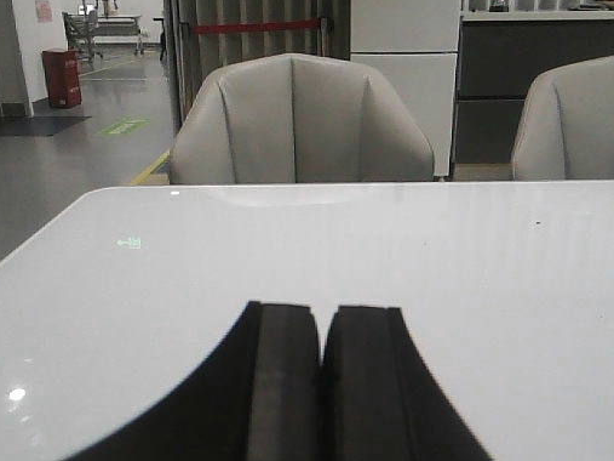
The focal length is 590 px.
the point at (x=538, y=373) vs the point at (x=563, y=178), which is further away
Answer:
That's the point at (x=563, y=178).
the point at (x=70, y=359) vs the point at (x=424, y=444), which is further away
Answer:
That's the point at (x=70, y=359).
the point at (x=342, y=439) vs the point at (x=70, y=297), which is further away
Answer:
That's the point at (x=70, y=297).
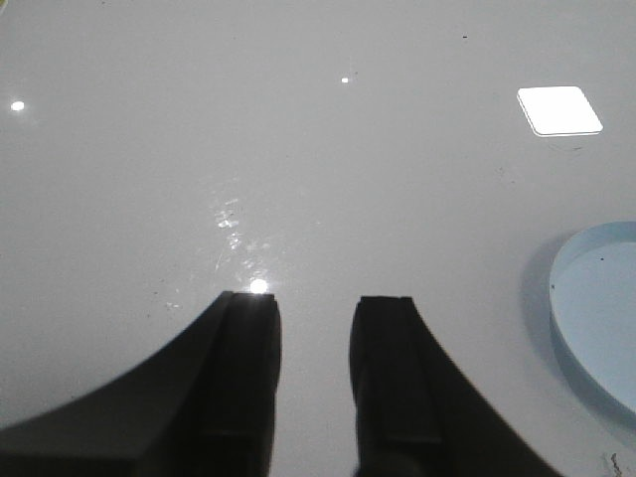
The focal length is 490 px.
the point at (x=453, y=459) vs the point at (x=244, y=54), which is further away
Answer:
That's the point at (x=244, y=54).
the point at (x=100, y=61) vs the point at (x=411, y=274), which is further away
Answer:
That's the point at (x=100, y=61).
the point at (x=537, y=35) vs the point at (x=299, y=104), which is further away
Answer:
That's the point at (x=537, y=35).
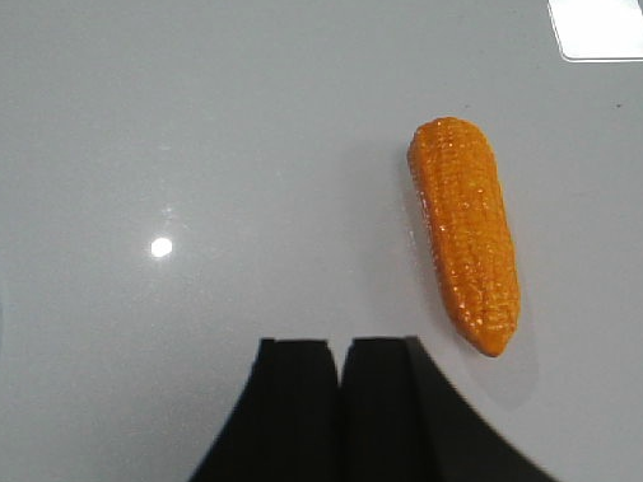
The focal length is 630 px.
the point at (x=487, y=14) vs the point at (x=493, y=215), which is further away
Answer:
That's the point at (x=487, y=14).
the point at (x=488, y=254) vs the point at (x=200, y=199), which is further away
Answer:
That's the point at (x=200, y=199).
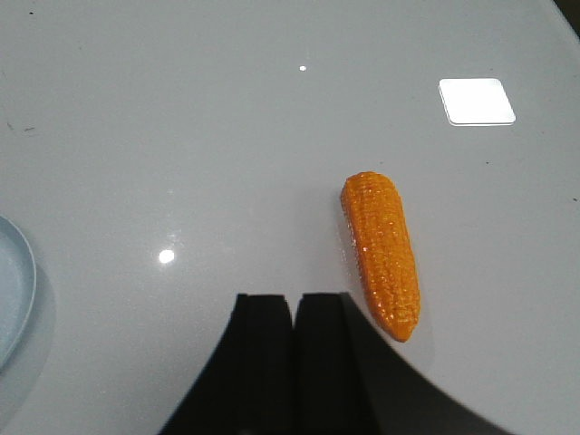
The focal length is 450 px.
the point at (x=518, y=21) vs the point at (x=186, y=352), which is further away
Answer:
That's the point at (x=518, y=21).
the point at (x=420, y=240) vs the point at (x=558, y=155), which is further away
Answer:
That's the point at (x=558, y=155).
